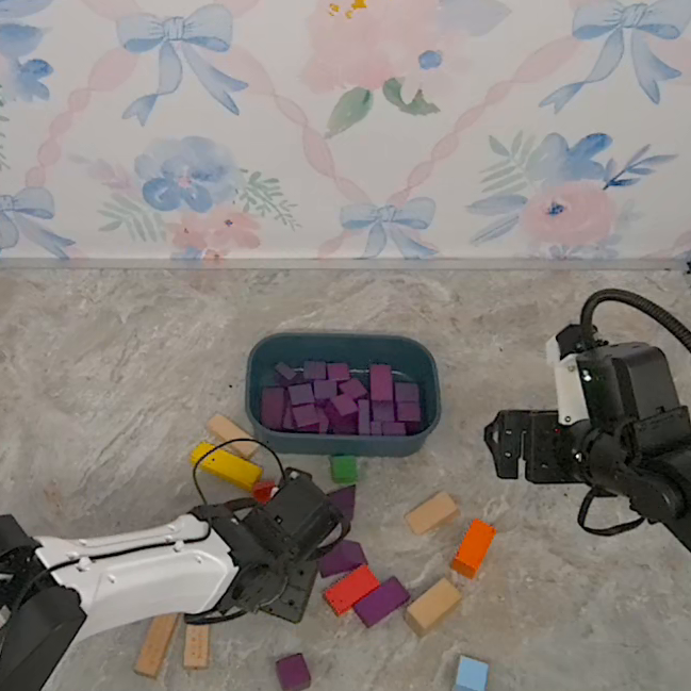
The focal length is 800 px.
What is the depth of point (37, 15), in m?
0.963
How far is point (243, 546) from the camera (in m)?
0.671
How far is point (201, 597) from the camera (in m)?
0.618
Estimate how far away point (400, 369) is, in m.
1.079
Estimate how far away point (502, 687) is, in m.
0.843
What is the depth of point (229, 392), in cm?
108.4
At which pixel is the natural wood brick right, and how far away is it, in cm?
(441, 509), 96.5 cm
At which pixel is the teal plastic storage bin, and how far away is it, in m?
(341, 394), 1.041 m
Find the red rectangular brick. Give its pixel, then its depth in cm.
(341, 595), 90.3 cm
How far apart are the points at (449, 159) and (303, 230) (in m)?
0.241
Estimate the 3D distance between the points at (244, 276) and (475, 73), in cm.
43.8
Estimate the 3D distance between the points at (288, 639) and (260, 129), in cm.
65.3
